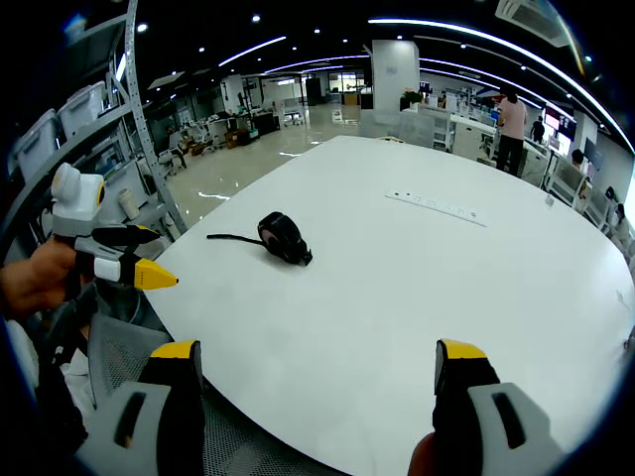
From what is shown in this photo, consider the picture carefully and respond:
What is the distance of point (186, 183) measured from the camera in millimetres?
3041

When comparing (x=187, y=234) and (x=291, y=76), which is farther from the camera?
(x=291, y=76)

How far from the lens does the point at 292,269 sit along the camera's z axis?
1.267 ft

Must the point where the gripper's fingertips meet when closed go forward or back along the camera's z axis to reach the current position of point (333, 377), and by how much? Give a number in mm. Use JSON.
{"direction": "forward", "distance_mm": 111}

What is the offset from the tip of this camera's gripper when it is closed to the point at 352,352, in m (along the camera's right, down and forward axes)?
(0.038, 0.088, 0.136)

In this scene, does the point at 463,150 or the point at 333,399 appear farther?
the point at 463,150

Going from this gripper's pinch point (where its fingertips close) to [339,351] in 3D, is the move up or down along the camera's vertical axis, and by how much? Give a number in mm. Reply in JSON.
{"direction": "down", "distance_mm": 87}

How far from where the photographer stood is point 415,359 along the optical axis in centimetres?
23.9

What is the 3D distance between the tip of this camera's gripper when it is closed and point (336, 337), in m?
0.172

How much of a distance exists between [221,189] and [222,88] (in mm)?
4488

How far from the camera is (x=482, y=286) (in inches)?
12.04

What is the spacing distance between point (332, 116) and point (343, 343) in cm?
607.9

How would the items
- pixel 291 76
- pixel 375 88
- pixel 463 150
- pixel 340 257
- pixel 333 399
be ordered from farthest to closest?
1. pixel 291 76
2. pixel 375 88
3. pixel 463 150
4. pixel 340 257
5. pixel 333 399

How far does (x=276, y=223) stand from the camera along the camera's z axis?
0.358 meters

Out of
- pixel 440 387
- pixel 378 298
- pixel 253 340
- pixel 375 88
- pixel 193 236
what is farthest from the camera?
pixel 375 88

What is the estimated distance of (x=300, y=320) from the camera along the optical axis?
0.306 metres

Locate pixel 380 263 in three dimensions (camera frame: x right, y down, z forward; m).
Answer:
(0.108, 0.035, 0.378)

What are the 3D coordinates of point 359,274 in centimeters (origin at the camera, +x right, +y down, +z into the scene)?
(6.6, 5.2, 36.4)

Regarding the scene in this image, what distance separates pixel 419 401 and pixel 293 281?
282 millimetres

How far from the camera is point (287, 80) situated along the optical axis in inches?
195.84

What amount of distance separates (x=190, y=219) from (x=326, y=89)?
583.4cm

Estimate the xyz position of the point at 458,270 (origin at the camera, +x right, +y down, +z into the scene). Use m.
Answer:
(0.265, 0.050, 0.343)

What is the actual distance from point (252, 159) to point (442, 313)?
3.818m

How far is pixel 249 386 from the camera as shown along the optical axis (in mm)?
229

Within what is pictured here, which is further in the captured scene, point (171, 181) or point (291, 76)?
point (291, 76)

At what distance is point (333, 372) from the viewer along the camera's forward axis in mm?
242

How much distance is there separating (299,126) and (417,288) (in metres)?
5.875
